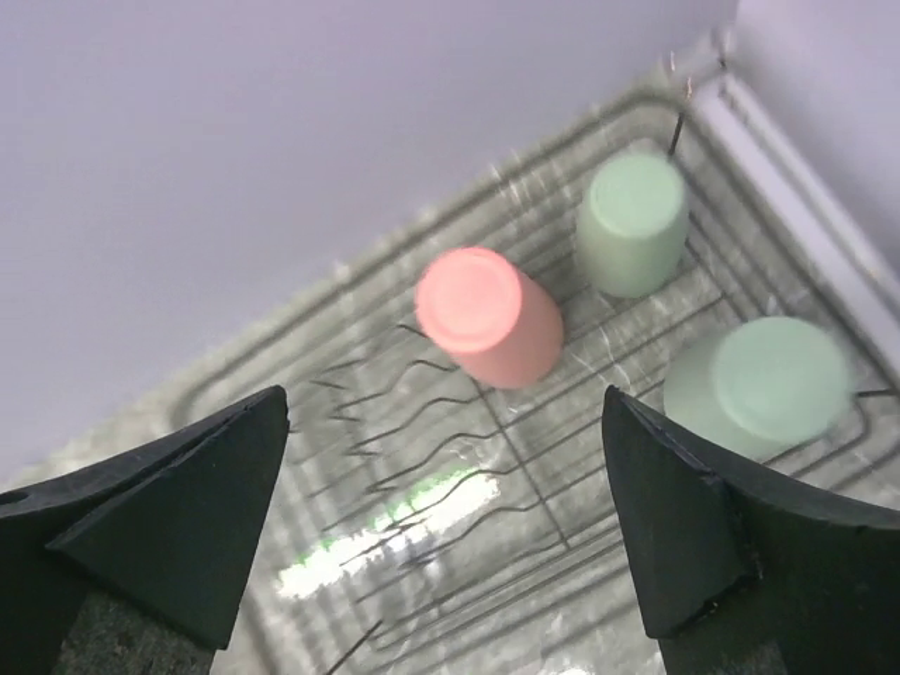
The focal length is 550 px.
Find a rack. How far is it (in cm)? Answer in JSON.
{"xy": [442, 526], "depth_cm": 44.6}
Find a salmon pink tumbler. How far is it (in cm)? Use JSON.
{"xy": [483, 310], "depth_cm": 30.5}
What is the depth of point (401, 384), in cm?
47.3
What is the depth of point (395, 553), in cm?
45.3
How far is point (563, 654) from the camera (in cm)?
40.8
